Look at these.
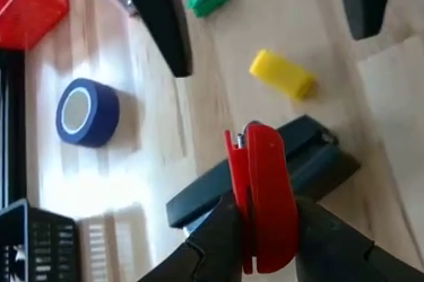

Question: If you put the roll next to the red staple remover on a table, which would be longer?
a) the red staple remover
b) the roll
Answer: b

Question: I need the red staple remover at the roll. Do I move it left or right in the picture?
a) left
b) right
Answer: a

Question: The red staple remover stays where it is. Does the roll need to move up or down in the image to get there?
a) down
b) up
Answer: a

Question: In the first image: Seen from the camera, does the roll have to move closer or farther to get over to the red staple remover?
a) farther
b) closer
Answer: b

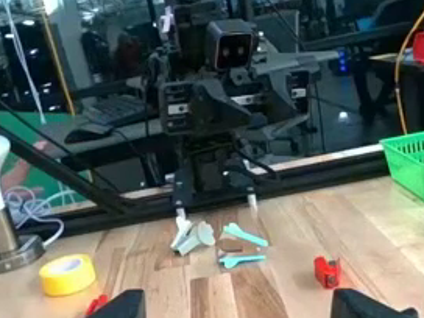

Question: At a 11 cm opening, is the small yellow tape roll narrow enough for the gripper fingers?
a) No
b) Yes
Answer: b

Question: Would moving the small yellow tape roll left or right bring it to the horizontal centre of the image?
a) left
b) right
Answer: b

